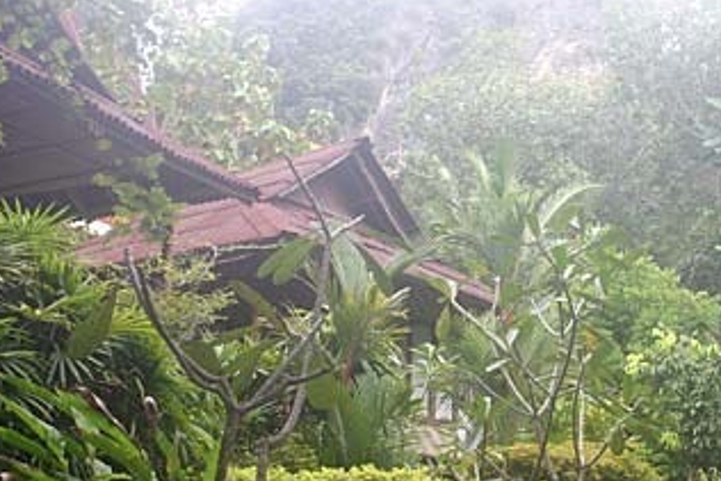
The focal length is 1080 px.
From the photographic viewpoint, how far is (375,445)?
6.24 m

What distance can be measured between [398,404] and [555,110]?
15124mm

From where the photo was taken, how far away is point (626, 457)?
6258 mm

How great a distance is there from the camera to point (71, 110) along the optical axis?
398 cm

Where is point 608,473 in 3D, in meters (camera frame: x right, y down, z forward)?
(1.41, 1.33, 6.02)

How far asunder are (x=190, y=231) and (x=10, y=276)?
500 cm

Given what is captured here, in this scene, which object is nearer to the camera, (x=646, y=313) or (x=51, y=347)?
(x=51, y=347)

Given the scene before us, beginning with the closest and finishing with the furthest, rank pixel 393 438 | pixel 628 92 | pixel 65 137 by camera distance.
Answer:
1. pixel 393 438
2. pixel 65 137
3. pixel 628 92

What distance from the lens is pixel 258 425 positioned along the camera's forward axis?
6.57 metres

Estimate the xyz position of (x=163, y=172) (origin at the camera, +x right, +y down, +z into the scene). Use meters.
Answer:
(-1.36, -0.47, 7.76)

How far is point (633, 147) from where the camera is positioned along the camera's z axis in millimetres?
19738

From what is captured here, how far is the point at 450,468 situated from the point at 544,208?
136 centimetres

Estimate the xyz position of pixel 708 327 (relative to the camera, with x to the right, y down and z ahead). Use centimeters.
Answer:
(485, 120, 1470)

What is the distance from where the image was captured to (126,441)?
149 inches

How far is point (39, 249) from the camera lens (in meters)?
5.64

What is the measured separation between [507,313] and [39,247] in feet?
7.99

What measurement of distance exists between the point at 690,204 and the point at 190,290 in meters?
12.7

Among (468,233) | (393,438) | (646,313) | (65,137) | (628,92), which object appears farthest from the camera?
(628,92)

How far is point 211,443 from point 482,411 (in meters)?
1.39

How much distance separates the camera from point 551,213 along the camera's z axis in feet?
16.9

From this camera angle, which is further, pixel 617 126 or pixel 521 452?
pixel 617 126

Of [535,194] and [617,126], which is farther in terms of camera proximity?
[617,126]

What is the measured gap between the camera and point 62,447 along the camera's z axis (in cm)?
407
